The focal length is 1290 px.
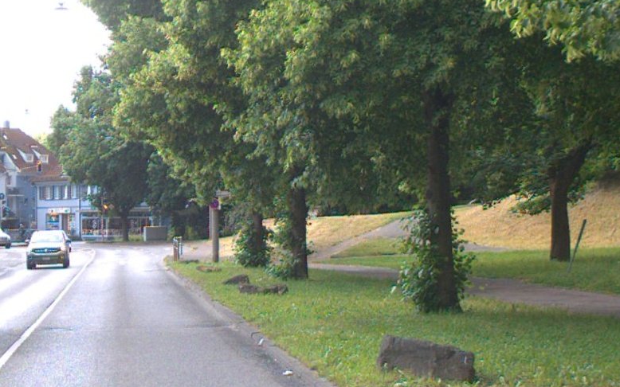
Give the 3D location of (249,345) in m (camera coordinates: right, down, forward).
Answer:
(-0.81, 1.95, 17.18)

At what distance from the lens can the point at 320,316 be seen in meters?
20.1

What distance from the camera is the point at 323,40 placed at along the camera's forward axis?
637 inches

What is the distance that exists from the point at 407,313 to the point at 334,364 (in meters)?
7.09

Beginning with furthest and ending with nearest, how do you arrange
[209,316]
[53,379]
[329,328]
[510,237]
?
[510,237] → [209,316] → [329,328] → [53,379]

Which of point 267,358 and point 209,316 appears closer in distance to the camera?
point 267,358

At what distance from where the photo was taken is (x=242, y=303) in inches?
943

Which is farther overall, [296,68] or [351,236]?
[351,236]

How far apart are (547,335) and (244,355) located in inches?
146

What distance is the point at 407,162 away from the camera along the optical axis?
900 inches

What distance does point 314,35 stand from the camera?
16.1 meters

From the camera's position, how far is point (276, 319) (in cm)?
1934

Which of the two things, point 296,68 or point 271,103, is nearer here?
point 296,68

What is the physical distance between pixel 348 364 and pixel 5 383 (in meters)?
3.50

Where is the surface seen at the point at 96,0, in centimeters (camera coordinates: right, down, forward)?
(-541, -468, 3240)

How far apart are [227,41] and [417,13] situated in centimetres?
334

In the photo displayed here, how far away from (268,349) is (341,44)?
3820 mm

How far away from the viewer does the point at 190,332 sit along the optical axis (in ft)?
63.3

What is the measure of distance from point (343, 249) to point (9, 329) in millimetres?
40472

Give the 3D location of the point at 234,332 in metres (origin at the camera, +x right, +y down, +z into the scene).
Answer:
(-1.13, 1.98, 19.20)

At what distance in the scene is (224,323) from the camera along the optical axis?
70.0 feet

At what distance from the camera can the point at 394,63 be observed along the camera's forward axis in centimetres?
1637

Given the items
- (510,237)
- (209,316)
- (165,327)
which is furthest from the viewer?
(510,237)
